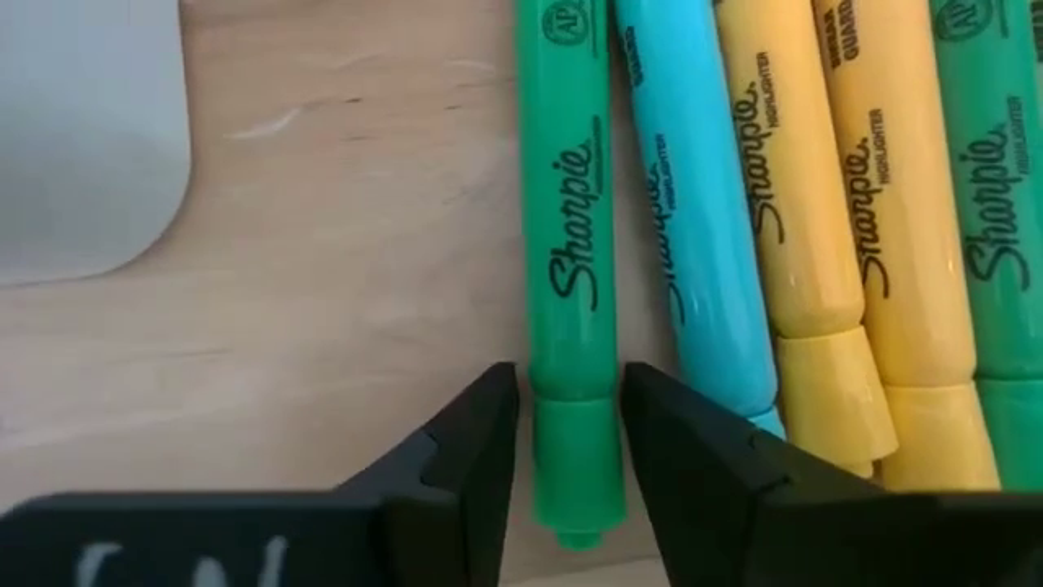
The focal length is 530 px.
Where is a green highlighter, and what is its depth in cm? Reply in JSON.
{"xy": [567, 245], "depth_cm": 9.4}
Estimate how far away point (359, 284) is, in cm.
10.8
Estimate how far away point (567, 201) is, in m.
0.093
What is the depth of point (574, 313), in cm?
9.4
